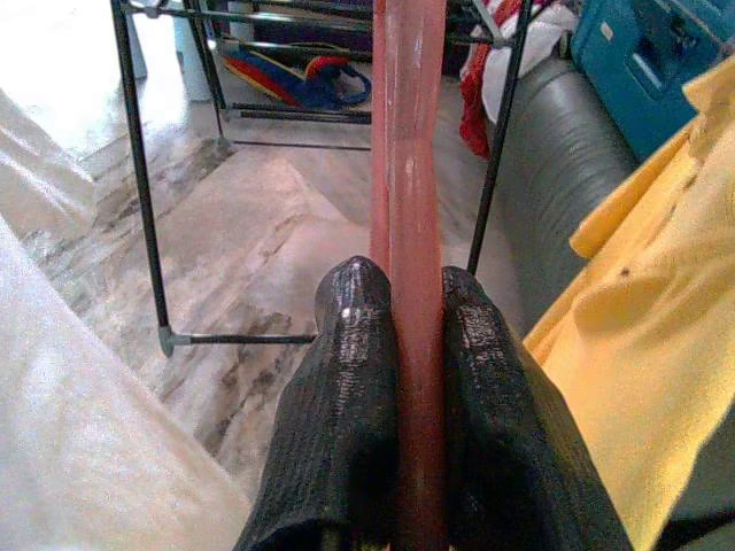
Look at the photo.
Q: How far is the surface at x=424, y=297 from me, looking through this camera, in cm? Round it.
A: 7
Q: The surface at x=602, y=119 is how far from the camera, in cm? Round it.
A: 70
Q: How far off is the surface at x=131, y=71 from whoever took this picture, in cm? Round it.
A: 63
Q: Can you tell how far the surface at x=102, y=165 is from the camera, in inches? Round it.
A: 45
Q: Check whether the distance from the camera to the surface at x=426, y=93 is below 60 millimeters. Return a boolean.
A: False
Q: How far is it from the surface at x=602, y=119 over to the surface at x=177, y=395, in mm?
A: 814
